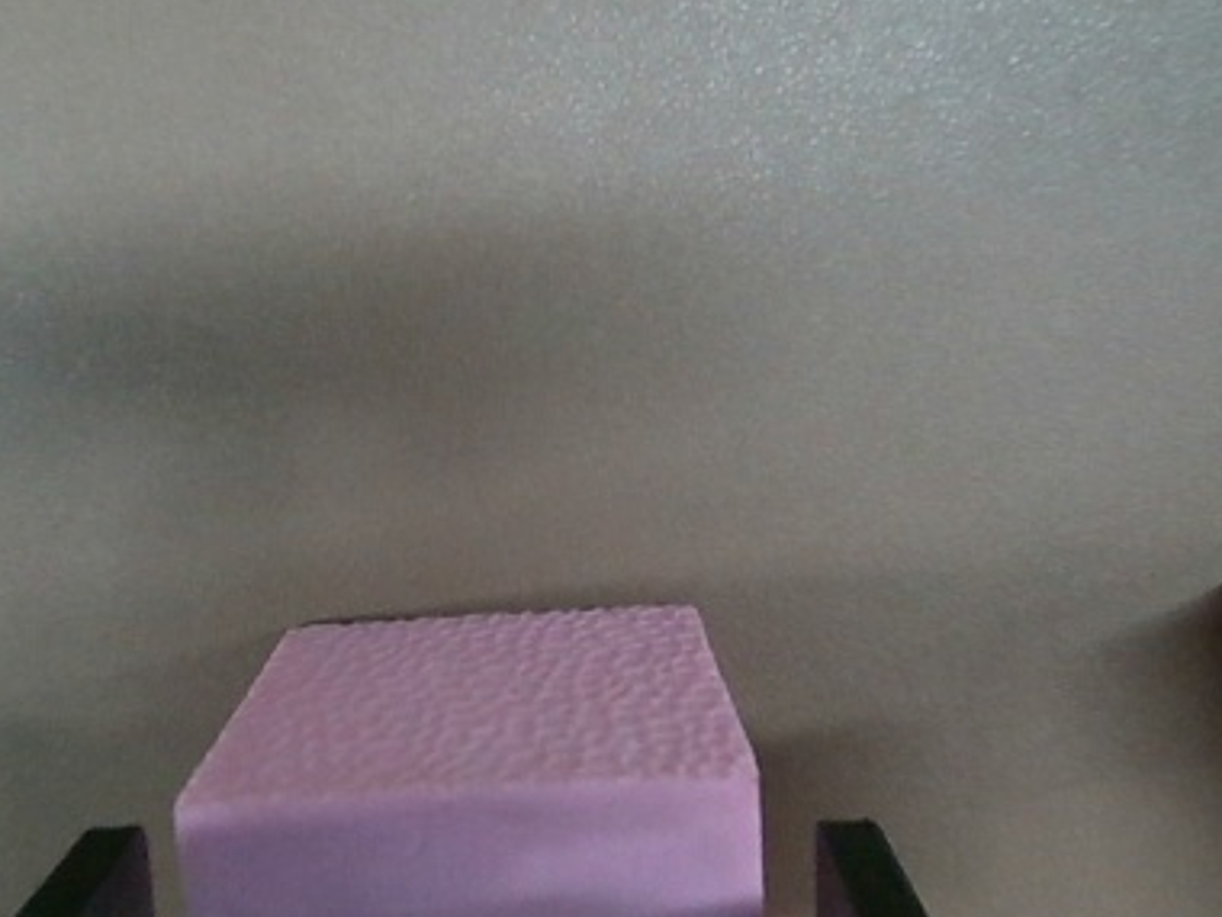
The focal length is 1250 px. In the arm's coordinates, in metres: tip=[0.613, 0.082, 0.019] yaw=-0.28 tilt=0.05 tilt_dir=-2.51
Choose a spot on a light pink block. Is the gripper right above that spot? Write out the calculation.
Light pink block: pixel (474, 876)
Going straight down, the gripper lands at: (485, 850)
Error right in the picture ≈ 0.003 m
Error up in the picture ≈ 0.016 m (measured parallel to the ground, though from here the point appears below the landing spot)
Picture right, in the arm's axes = (cos(yaw), sin(yaw)) = (cos(-0.28), sin(-0.28)) = (0.961, -0.276)
Picture up, in the arm's axes = (-sin(yaw), cos(yaw)) = (0.276, 0.961)
Move = error right × picture right + error up × picture up = 0.003 × (0.961, -0.276) + 0.016 × (0.276, 0.961) = (0.007, 0.015) m
New position = tip + move = (0.613, 0.082) + (0.007, 0.015) = (0.620, 0.097) m
Distance to move = √(0.007² + 0.015²) = 0.017 m
Lined up (within 0.02 m)? 0.017 < 0.02, so yes
